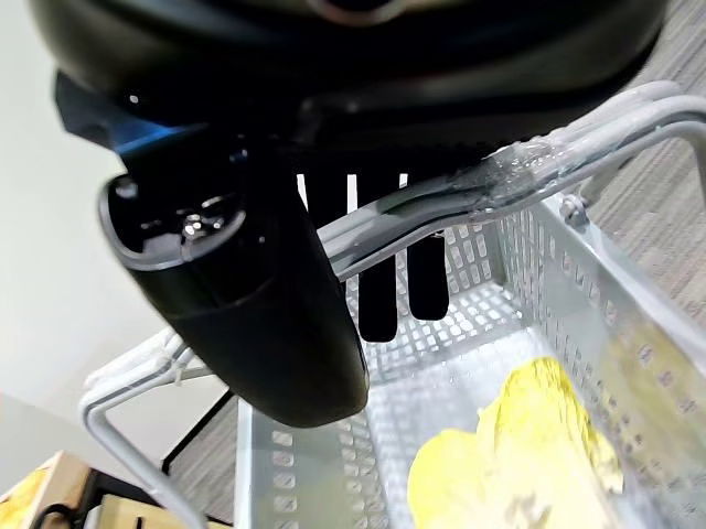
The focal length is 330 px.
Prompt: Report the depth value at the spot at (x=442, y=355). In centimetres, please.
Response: 38.6 cm

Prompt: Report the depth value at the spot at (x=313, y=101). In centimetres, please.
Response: 4.9 cm

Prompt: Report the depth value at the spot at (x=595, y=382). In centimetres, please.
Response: 22.6 cm

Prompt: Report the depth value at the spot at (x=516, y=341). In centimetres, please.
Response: 33.3 cm

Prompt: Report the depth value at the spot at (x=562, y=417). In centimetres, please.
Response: 23.0 cm

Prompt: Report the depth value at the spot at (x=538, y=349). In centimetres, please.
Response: 29.4 cm

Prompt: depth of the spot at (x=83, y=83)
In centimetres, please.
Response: 4.7 cm

